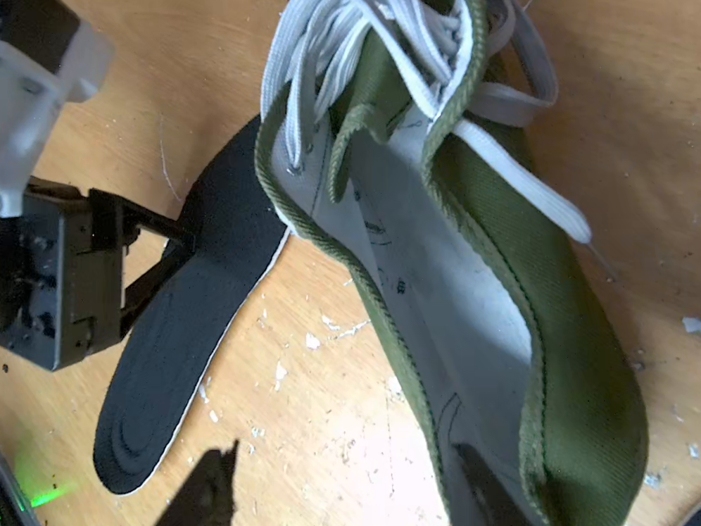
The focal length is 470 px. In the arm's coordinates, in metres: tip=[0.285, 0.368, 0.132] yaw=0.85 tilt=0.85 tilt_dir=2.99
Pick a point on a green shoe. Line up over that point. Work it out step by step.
Green shoe: pixel (343, 179)
Going straight down, the gripper lands at: (477, 395)
Error right in the picture ≈ -0.027 m
Error up in the picture ≈ 0.075 m
Picture right, in the arm's axes = (cos(yaw), sin(yaw)) = (cos(0.85), sin(0.85)) = (0.660, 0.751)
Picture up, in the arm's axes = (-sin(yaw), cos(yaw)) = (-0.751, 0.660)
Move = error right * picture right + error up * picture up = -0.027 * (0.660, 0.751) + 0.075 * (-0.751, 0.660) = (-0.074, 0.029) m
Goal = tip + move = (0.285, 0.368) + (-0.074, 0.029) = (0.211, 0.397) m
Distance to move = sqrt((-0.074)^2 + 0.029^2) = 0.079 m
Lined up before moving (within 0.02 m)? 0.079 >= 0.02, so no
